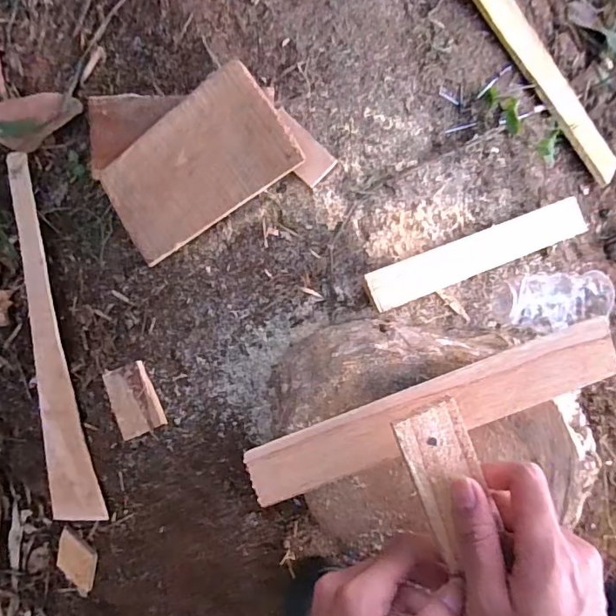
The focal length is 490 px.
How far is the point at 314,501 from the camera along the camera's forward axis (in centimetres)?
32.7

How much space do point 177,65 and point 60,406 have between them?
368mm

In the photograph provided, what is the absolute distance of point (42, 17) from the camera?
509 mm

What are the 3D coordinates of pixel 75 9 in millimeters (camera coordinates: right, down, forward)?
(-232, -299, 505)

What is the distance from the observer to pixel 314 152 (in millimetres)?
468

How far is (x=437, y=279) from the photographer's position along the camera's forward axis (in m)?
0.469

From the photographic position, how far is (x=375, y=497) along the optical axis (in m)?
0.325

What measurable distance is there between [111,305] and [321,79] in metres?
0.311

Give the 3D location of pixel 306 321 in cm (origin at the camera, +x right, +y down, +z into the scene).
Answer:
(-0.1, 1.3, 47.5)

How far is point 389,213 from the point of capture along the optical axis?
0.468m

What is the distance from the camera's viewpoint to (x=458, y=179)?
0.491m

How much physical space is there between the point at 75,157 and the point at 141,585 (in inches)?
17.93

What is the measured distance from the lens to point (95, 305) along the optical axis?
1.721 ft

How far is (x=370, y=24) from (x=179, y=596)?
60.4cm

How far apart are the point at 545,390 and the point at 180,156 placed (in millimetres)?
370

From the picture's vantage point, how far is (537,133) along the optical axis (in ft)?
1.682

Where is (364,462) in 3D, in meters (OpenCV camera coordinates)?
(0.037, 0.100, 0.313)

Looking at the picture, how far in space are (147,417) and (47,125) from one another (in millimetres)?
318

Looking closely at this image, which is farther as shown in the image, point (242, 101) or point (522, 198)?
point (522, 198)

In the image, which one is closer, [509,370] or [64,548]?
[509,370]

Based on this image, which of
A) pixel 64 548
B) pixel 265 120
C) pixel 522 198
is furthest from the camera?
pixel 64 548

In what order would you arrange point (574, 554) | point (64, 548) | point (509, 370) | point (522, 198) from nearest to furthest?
point (574, 554) < point (509, 370) < point (522, 198) < point (64, 548)
